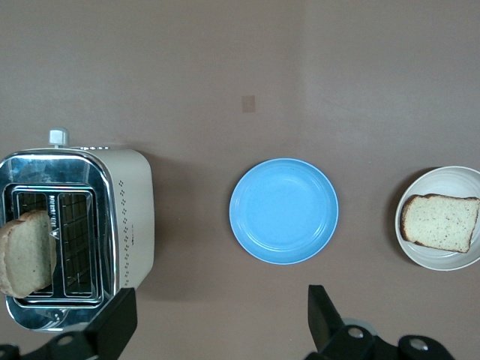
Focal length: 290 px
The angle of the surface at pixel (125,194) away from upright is 2°.
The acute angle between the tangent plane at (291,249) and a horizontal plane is 18°.
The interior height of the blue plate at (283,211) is 0.014 m.
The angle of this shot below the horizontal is 83°.
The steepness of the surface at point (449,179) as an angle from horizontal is 10°.
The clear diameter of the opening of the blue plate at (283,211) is 0.186 m.
